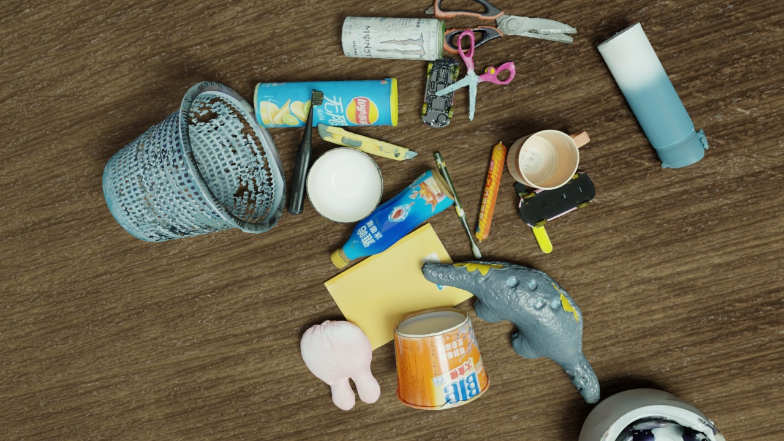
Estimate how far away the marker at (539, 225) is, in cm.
89.4
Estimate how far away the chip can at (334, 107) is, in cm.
85.3
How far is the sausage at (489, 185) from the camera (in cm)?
88.7
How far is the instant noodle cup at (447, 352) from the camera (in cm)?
87.8
